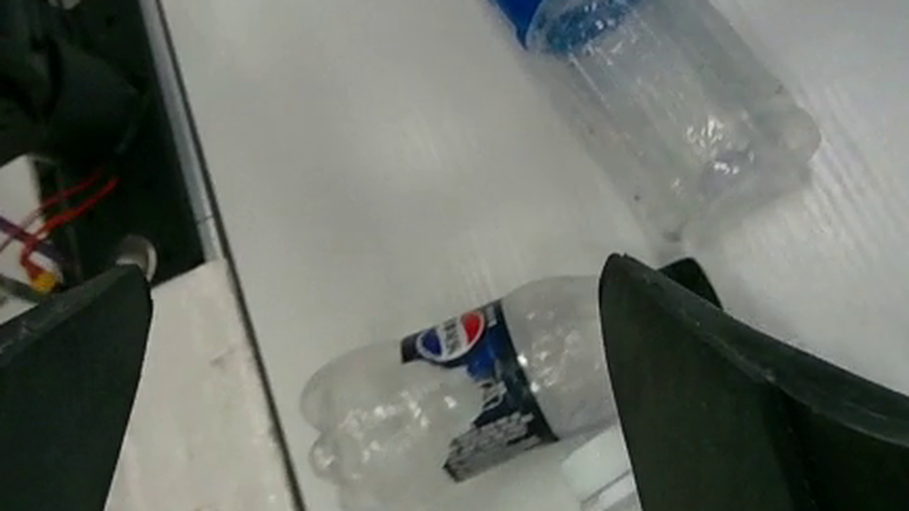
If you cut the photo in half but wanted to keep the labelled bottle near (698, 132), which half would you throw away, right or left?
Left

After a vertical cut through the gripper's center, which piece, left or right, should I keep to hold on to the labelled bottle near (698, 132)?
Right

